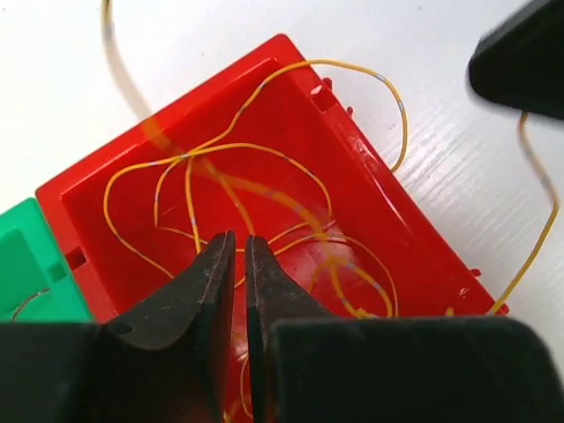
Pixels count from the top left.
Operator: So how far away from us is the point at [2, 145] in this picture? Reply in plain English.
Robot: The camera is separated from the point at [2, 145] by 26.9 centimeters.
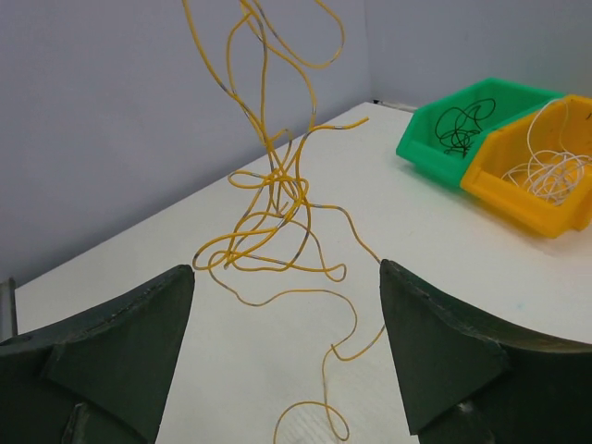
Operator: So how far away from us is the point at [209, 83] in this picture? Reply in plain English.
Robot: The camera is separated from the point at [209, 83] by 58.2 centimeters.
